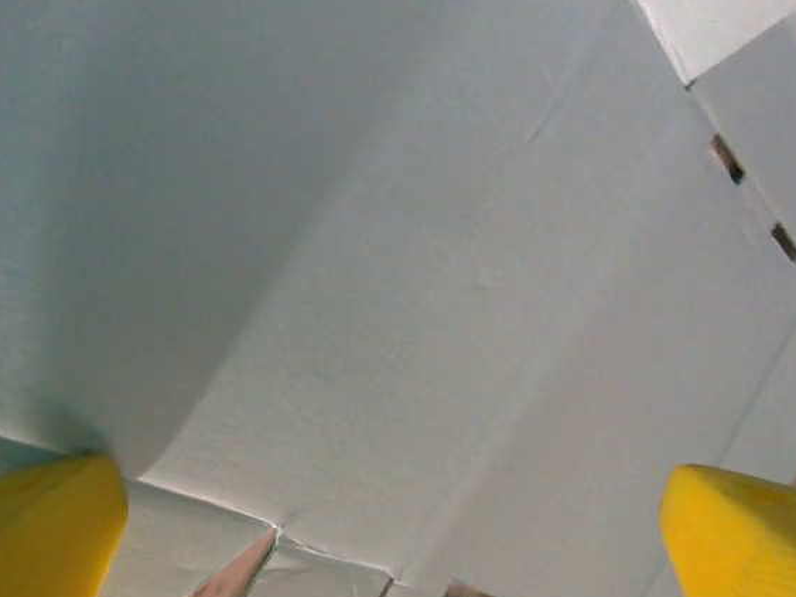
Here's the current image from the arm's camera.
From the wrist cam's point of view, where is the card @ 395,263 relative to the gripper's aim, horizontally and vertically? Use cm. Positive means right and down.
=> [0.1, -2.5]
